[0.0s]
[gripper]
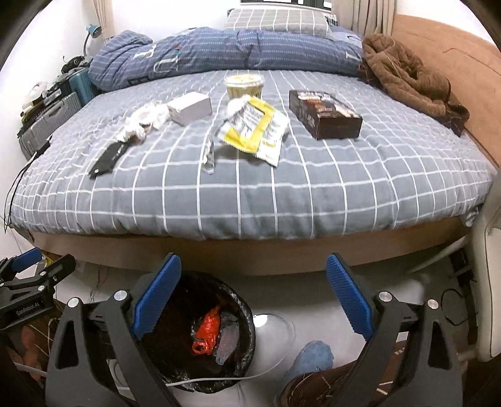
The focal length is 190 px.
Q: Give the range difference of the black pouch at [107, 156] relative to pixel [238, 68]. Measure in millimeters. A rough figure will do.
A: -493 millimeters
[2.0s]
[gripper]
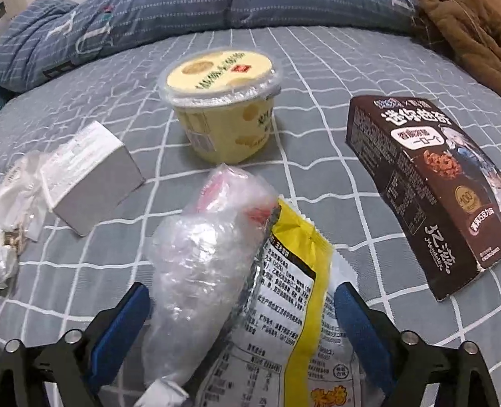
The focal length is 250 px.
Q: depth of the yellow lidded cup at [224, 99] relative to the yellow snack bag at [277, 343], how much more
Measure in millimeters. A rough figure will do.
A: 56 millimeters
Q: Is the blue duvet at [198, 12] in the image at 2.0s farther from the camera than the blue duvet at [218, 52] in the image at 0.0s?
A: no
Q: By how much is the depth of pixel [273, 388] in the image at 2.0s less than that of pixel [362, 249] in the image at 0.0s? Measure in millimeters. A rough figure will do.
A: 278 millimeters
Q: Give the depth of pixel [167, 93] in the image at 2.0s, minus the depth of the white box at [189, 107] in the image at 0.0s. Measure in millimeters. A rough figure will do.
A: -183 millimeters
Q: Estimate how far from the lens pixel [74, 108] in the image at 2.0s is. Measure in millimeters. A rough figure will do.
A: 321 millimeters
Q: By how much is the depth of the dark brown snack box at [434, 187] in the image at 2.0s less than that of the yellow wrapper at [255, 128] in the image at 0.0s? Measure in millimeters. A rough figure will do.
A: 155 millimeters
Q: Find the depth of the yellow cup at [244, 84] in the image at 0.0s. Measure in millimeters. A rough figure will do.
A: 323 millimeters
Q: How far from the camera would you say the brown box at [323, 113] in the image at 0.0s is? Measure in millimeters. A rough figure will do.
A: 268 millimeters
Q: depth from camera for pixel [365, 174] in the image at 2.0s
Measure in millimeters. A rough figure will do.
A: 170 millimeters
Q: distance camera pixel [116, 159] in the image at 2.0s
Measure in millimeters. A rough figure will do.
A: 151 millimeters
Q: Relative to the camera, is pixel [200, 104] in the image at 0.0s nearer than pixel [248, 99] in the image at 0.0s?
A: no
